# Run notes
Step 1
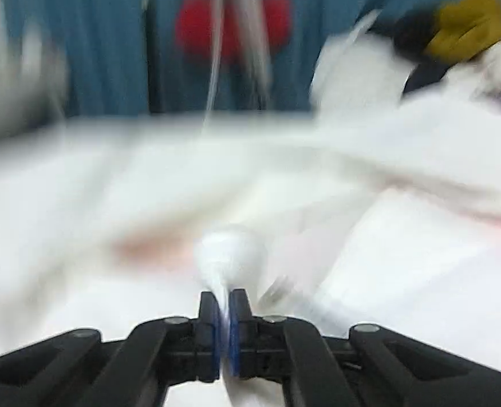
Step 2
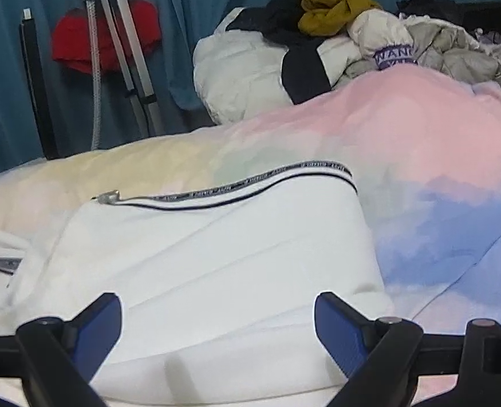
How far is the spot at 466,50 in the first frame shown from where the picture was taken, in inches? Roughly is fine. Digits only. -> 35
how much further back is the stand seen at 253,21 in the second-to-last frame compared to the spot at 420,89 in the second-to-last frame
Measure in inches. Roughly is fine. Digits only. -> 11
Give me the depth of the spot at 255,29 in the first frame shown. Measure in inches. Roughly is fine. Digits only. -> 48
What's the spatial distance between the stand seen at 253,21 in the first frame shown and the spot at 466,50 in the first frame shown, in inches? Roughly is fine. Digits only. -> 25
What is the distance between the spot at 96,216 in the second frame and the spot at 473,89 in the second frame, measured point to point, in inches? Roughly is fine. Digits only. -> 21
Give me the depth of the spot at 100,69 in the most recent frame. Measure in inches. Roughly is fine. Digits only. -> 55
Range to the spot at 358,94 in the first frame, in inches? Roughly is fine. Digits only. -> 39
